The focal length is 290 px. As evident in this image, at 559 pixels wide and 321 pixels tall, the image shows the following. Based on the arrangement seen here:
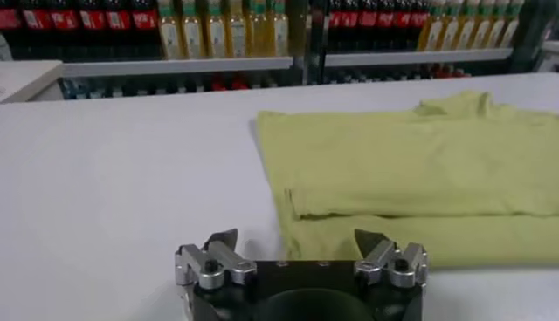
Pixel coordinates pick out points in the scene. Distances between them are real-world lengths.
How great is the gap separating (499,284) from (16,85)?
759mm

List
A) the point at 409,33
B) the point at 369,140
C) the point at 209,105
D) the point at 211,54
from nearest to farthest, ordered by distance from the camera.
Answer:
the point at 369,140
the point at 209,105
the point at 211,54
the point at 409,33

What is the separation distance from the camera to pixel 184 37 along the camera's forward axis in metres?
0.919

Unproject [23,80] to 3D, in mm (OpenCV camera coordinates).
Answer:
(-493, -162, 549)

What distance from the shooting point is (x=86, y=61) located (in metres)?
0.878

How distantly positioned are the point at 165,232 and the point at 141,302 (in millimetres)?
63

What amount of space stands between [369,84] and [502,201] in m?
0.359

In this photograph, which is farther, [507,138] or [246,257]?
[507,138]

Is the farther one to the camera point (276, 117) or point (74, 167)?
point (276, 117)

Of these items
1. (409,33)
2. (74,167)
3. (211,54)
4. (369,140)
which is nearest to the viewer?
(74,167)

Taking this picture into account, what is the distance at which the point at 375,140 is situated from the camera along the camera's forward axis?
386 millimetres

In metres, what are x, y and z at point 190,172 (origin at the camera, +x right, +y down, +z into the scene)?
(-0.098, 0.008, 0.319)

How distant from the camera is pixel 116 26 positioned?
2.792 feet

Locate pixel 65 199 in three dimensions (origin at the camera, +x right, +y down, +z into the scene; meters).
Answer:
(-0.207, 0.033, 0.277)

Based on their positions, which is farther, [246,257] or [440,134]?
[440,134]

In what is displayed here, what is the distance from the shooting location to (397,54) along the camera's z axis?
3.603ft

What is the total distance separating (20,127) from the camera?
1.275 ft

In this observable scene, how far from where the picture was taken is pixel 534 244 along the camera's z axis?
9.56 inches

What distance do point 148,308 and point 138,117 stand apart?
0.312 metres

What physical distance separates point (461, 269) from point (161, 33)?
0.978 metres

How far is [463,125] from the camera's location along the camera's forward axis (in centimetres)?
43.4

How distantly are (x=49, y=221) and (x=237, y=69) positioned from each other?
2.708 feet

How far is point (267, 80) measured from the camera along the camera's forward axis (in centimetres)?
121.8
